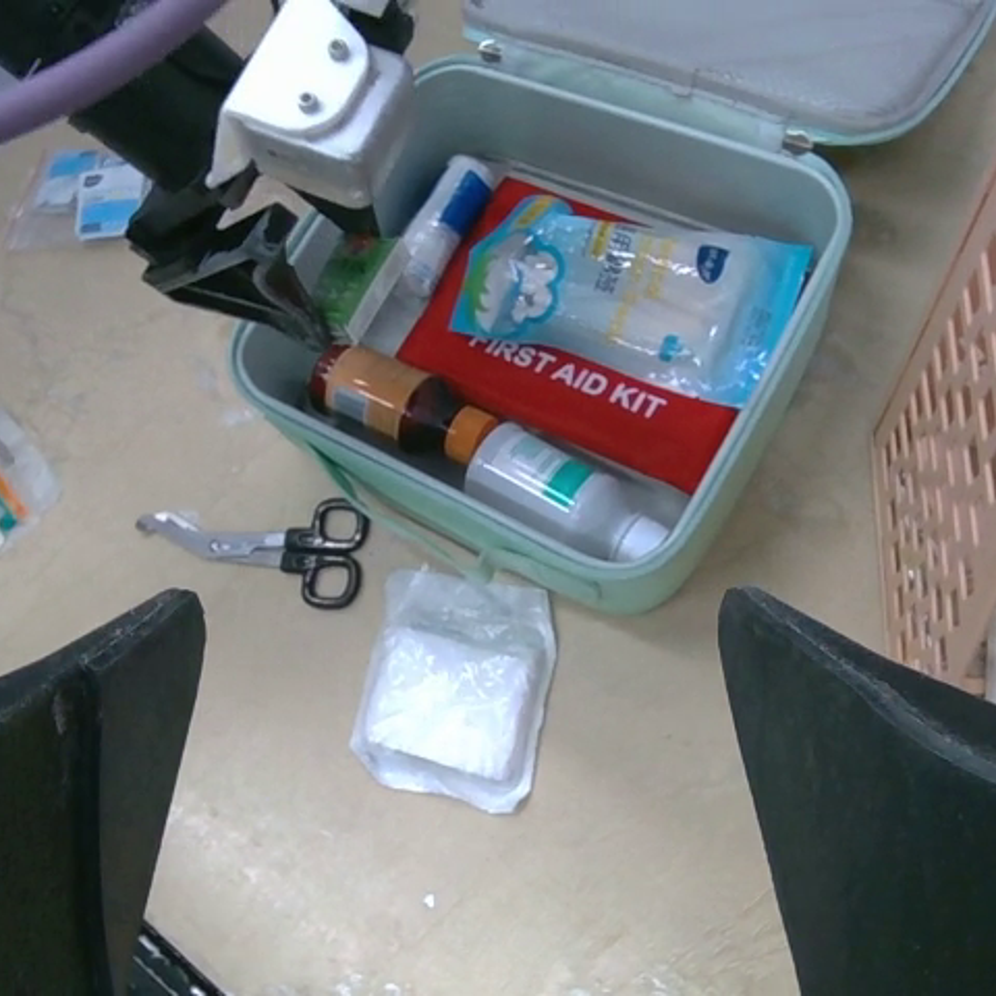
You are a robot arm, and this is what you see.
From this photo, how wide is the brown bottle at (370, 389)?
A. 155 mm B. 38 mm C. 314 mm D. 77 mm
B
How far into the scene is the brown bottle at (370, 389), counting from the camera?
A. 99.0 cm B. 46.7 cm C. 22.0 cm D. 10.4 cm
B
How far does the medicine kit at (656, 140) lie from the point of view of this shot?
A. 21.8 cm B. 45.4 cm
B
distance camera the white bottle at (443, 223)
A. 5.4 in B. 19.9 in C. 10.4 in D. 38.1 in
B
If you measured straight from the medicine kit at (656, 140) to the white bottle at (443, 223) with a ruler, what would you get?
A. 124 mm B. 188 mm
A
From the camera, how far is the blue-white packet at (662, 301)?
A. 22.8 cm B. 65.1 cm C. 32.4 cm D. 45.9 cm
D
